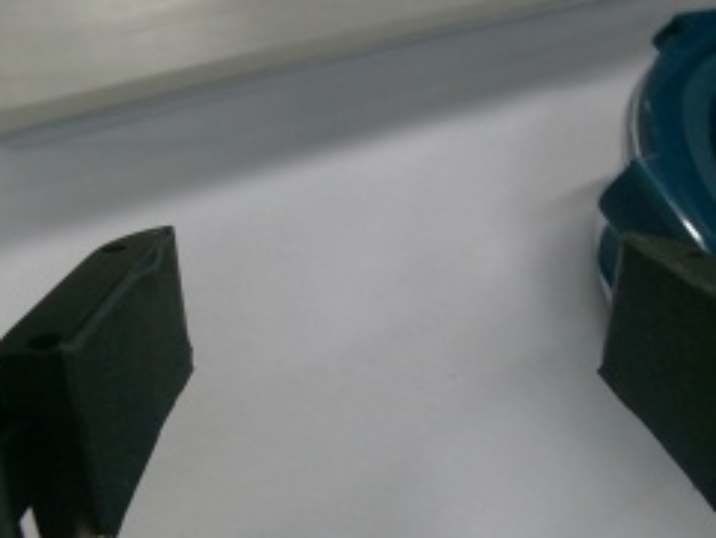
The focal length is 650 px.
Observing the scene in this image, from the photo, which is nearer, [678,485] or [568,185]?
[678,485]

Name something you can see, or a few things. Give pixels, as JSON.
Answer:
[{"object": "white wire basket", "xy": [319, 7]}]

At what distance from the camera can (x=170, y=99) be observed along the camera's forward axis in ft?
0.80

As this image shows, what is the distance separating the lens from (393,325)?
0.20 meters

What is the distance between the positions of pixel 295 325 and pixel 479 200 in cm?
8.8

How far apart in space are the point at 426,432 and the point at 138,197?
0.403 ft

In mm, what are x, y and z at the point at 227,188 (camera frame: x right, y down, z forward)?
(-46, -28, 226)

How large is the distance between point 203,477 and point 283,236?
8.4 centimetres

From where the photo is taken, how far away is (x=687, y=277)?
90 millimetres

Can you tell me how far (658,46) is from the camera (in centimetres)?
20.7

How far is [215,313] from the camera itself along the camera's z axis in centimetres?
19.9

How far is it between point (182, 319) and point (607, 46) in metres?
0.27

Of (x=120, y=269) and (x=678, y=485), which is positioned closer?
(x=120, y=269)

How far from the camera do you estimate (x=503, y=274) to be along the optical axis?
0.734 ft

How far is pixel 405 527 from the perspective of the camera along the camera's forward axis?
0.17m

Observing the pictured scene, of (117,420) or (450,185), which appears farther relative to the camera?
(450,185)

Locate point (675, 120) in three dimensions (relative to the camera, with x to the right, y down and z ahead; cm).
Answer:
(8.6, -4.0, 17.5)

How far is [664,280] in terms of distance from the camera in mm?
95
